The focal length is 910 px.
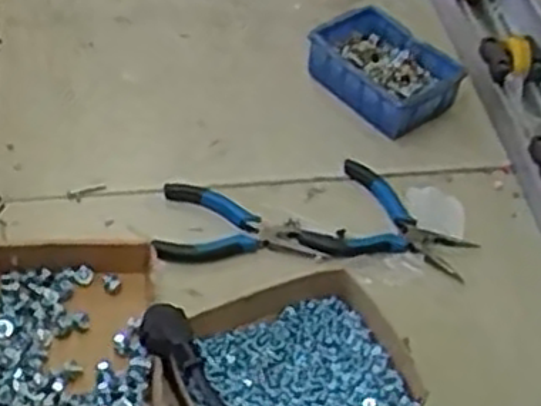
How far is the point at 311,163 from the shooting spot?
88.7 cm

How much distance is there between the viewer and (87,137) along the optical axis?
897 millimetres

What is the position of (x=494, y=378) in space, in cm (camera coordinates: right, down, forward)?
(18.3, 14.5, 77.2)

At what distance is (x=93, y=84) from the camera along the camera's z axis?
0.943m

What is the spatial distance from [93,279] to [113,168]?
5.27 inches

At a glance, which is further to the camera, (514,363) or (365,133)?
(365,133)

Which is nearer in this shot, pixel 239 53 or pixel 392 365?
pixel 392 365

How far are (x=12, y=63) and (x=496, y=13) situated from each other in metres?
0.530

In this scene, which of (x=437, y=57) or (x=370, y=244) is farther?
(x=437, y=57)

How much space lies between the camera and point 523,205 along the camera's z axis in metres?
0.886

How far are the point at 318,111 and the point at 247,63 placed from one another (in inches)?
3.99

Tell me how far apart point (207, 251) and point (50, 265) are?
139 millimetres

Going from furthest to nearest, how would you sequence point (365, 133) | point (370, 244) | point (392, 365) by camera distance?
point (365, 133), point (370, 244), point (392, 365)

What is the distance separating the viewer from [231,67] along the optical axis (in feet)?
3.231

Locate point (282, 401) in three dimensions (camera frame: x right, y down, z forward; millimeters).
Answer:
(9, 154, 711)

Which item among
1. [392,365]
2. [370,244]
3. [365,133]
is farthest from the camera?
[365,133]

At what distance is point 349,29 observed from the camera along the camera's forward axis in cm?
99.7

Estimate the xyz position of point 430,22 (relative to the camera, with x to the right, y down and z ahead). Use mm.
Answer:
(175, -199, 1045)

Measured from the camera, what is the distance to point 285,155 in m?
0.893

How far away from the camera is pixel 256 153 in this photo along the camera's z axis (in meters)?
0.895

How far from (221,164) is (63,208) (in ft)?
0.522

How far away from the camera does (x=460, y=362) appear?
2.566 feet

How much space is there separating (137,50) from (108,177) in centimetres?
19.7
